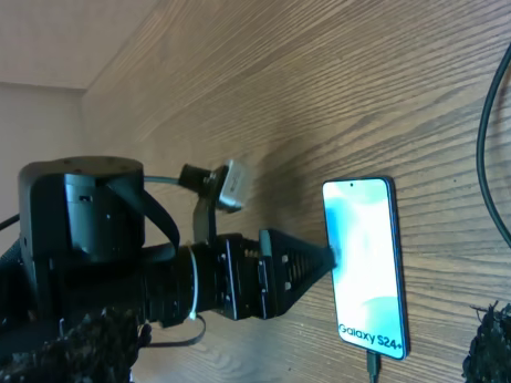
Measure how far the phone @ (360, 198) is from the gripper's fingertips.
About 224 millimetres
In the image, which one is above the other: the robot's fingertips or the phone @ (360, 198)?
The phone @ (360, 198)
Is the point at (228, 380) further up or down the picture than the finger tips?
Down
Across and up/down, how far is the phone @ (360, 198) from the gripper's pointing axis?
43 millimetres right, then 59 millimetres down
